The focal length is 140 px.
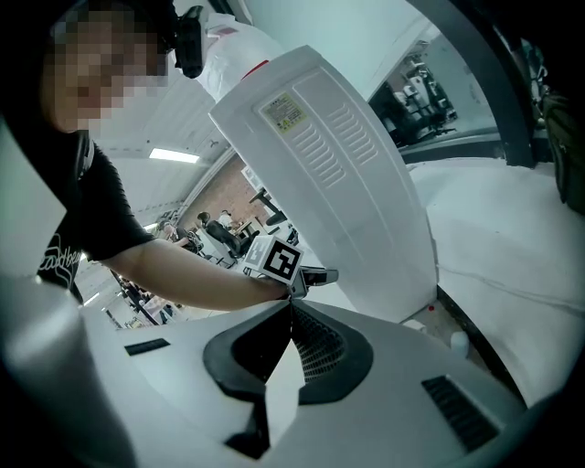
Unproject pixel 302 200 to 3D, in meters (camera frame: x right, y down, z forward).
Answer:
(0.019, -0.063, 0.265)

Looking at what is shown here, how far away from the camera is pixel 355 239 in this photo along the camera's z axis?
284 millimetres

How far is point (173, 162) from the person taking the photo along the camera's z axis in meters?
2.356

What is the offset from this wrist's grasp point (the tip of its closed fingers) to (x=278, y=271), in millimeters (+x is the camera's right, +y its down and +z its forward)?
(-16, 9, 115)

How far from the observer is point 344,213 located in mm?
268

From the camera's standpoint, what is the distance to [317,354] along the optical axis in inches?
2.80

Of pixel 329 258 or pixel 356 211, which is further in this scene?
pixel 329 258

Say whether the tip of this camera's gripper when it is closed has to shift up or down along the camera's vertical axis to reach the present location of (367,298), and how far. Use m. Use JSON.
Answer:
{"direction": "down", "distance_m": 0.130}

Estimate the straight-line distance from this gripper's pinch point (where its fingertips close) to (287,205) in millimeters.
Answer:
196

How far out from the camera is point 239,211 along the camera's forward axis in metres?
4.033

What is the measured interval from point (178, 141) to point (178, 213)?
2.816 metres

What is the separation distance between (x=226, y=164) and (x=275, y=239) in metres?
4.340

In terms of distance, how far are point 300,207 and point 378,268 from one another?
243 millimetres

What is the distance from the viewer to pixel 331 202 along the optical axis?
263 mm

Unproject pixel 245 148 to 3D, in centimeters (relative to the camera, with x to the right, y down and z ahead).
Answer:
(-9.1, -16.5, 23.8)

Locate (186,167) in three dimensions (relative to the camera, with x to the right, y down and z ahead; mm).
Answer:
(-2745, -1694, 2871)

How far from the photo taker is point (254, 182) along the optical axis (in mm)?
3584

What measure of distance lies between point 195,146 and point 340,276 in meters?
3.847

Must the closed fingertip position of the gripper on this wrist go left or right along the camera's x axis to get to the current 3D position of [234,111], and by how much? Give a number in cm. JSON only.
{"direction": "left", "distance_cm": 10.8}

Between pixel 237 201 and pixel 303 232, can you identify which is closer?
pixel 303 232

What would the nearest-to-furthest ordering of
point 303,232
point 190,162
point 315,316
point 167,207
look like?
point 315,316, point 303,232, point 190,162, point 167,207

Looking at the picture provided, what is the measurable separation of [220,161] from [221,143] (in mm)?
503

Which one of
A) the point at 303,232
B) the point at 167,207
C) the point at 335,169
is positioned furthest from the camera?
the point at 167,207

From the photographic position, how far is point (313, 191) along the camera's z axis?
0.258 m

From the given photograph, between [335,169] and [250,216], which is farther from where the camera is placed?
[250,216]

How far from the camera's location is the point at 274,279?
225mm

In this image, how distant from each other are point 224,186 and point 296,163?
169.39 inches
